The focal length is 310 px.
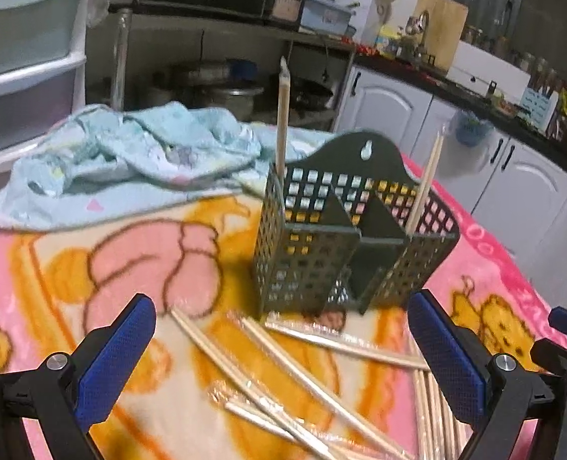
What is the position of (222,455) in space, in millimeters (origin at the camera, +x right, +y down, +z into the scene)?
(-41, 157, 170)

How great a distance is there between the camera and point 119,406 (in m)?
0.18

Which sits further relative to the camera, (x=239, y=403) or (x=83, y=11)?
(x=83, y=11)

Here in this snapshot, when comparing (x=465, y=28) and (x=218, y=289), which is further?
(x=465, y=28)

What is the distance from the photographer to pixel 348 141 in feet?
0.85

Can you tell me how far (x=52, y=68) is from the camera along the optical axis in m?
0.40

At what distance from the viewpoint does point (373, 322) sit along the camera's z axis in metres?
0.30

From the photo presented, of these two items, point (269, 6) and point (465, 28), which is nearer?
point (269, 6)

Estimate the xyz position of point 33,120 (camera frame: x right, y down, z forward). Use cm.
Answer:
(-51.0, -21.6, 45.2)

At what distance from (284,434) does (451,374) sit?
0.16 metres

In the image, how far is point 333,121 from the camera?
1.49m

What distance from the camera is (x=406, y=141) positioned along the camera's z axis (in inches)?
53.87

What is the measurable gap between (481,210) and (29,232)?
1.61m

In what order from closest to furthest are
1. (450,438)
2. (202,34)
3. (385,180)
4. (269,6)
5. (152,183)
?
(450,438)
(385,180)
(152,183)
(269,6)
(202,34)

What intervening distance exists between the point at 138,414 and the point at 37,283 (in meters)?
0.16

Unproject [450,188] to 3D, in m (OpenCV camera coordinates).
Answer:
(0.806, -0.192, 1.340)

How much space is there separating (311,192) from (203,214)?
0.15 metres

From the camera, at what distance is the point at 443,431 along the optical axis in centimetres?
20.5

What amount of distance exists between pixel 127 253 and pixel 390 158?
0.28 metres

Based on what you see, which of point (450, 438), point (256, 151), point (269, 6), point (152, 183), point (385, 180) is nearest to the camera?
point (450, 438)

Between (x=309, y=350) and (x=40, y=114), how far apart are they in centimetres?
65.1

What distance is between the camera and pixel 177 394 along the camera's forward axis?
19.8 cm

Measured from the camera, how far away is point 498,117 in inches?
41.72
